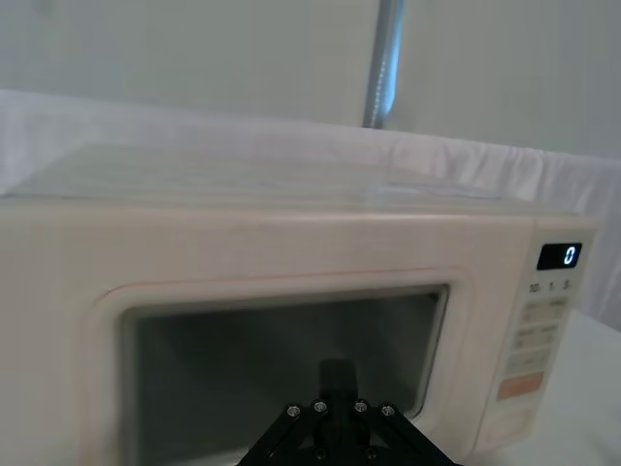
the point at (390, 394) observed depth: 30.7 cm
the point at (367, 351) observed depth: 28.2 cm
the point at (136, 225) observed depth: 18.3 cm
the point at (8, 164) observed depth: 45.8 cm
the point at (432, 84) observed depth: 91.0 cm
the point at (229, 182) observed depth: 28.0 cm
